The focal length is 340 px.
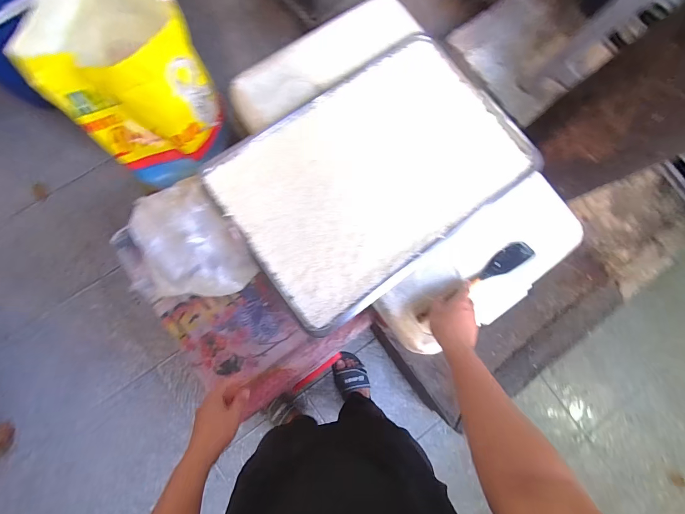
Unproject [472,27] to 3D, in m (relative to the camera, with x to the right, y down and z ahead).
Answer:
(0.459, -0.809, 1.193)

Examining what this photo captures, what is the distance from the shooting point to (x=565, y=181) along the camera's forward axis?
2.835ft

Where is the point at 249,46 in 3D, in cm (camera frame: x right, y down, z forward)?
(-40.7, -92.5, 148.4)

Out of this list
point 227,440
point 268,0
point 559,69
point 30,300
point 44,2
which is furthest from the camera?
point 268,0

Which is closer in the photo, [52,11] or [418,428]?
[52,11]

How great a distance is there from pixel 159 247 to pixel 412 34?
2.369 feet

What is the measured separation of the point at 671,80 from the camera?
1.903 feet

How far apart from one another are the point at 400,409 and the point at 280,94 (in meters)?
1.122

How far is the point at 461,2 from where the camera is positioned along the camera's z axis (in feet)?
4.726

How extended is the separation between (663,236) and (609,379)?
0.595m

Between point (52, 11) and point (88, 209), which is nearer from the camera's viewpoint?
point (52, 11)

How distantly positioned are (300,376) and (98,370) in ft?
2.685

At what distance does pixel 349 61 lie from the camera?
75.9cm

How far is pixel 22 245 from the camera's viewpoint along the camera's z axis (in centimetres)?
124.2

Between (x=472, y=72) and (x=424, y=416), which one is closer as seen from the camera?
(x=472, y=72)

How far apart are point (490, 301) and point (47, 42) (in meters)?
1.047

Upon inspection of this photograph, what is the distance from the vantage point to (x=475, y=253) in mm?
734

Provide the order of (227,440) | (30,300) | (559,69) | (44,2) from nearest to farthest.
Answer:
(227,440) → (44,2) → (559,69) → (30,300)

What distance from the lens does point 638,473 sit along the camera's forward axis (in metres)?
1.299

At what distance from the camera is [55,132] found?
1389 millimetres

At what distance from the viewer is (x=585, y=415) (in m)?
1.318

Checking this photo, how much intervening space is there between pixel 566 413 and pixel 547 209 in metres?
1.028

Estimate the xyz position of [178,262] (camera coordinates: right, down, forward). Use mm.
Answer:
(-359, 11, 740)
